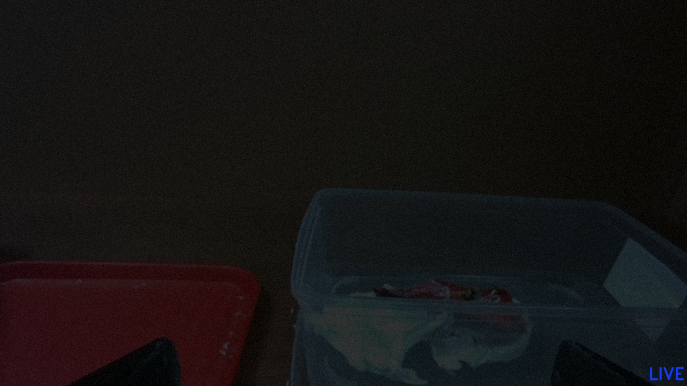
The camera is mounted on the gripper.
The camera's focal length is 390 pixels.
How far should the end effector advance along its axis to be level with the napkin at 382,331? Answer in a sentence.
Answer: In the gripper's forward direction, the gap from the tips to the napkin at 382,331 measures 14.8 cm.
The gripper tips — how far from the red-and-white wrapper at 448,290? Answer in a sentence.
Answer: The gap from the gripper tips to the red-and-white wrapper at 448,290 is around 27.5 cm.
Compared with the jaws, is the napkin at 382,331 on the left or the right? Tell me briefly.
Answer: Measured against the claw, the napkin at 382,331 lies right.
